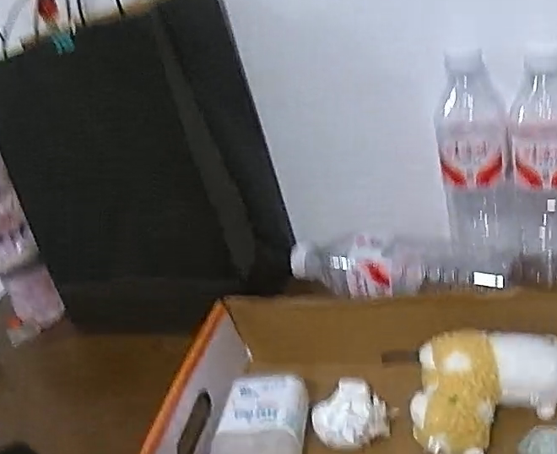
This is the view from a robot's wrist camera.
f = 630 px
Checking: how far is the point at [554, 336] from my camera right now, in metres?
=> 0.457
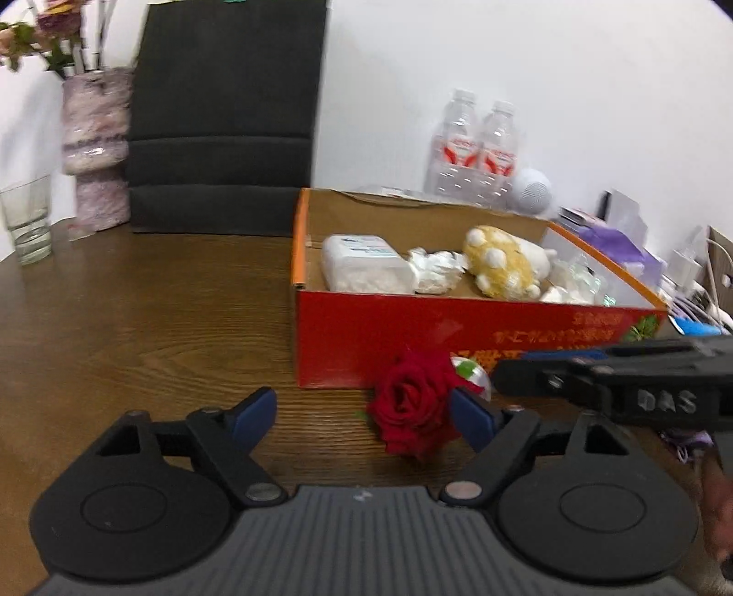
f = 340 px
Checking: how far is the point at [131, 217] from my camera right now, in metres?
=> 0.373
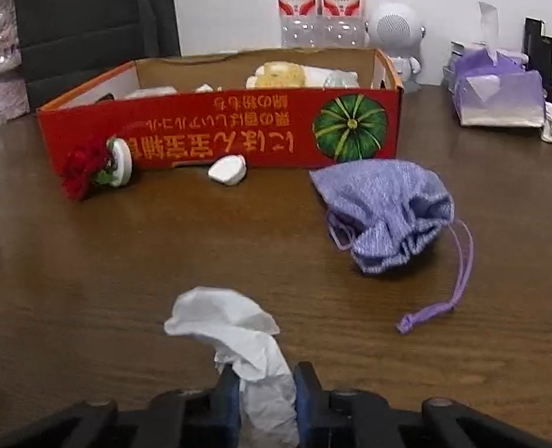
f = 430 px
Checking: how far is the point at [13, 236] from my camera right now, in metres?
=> 0.303
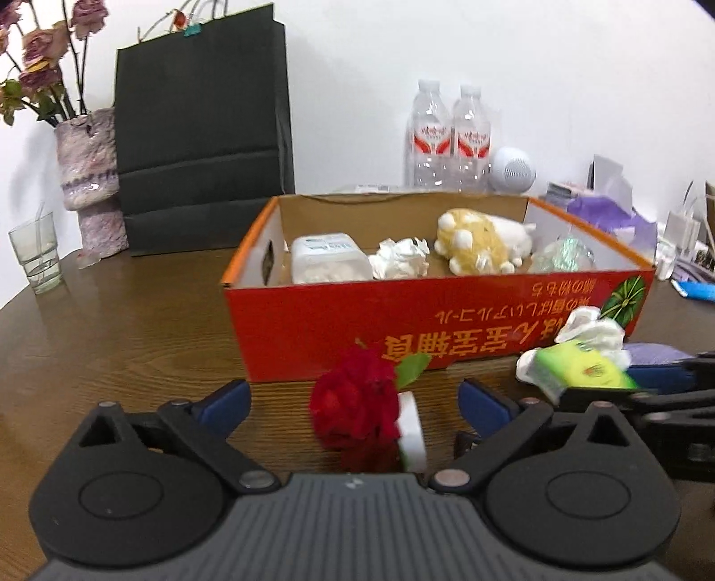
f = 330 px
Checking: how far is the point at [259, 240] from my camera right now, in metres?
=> 0.256
